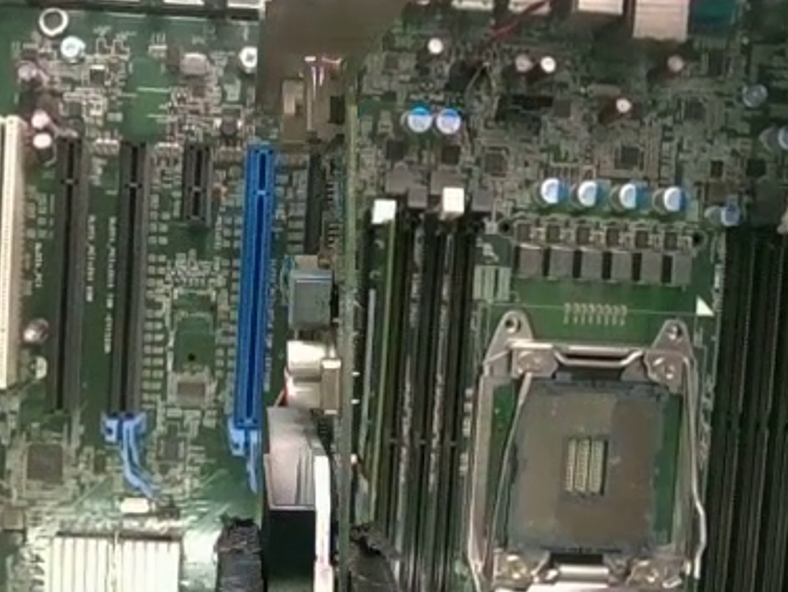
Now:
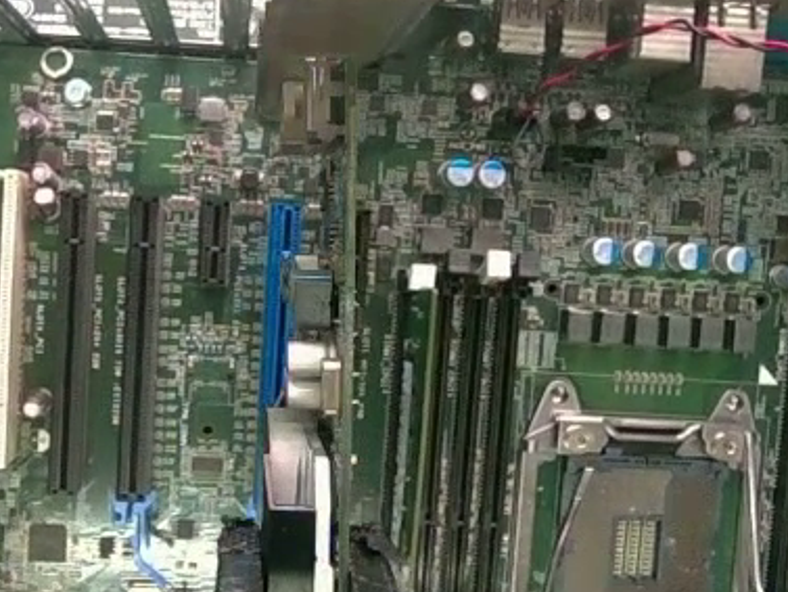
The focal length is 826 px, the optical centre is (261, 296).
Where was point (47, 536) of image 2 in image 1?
[44, 456]
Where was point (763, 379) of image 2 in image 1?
[701, 310]
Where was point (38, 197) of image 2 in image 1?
[37, 142]
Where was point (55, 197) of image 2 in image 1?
[52, 143]
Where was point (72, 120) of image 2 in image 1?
[67, 74]
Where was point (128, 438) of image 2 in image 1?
[119, 363]
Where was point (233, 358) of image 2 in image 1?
[214, 291]
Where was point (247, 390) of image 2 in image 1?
[227, 320]
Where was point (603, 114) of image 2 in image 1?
[548, 65]
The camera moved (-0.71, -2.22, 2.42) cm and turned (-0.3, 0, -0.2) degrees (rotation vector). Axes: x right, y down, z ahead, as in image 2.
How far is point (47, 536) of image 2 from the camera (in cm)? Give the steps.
Same point in image 1: (44, 456)
Lens distortion: small
With the camera's turn undone = (44, 456) rotated by (0.3, 0, 0.2) degrees = (44, 451)
Disparity in y = 451 - 536 = -85 px
Pixels from centre = 451 - 296 = 155 px
Depth = (focal length * move down - pixels from centre * move ahead) / disparity = (826 * (-2.22) - 155 * 2.42) / (-85) = (-1833.72 - 375.1) / (-85) = -2208.82 / (-85) = 26.0 cm
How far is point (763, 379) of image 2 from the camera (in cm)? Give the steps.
Same point in image 1: (701, 310)
Lens distortion: small
With the camera's turn undone = (701, 310) rotated by (0.3, 0, 0.2) degrees = (701, 307)
Disparity in y = 307 - 379 = -72 px
Pixels from centre = 307 - 296 = 11 px
Depth = (focal length * move down - pixels from centre * move ahead) / disparity = (826 * (-2.22) - 11 * 2.42) / (-72) = (-1833.72 - 26.62) / (-72) = -1860.34 / (-72) = 25.8 cm
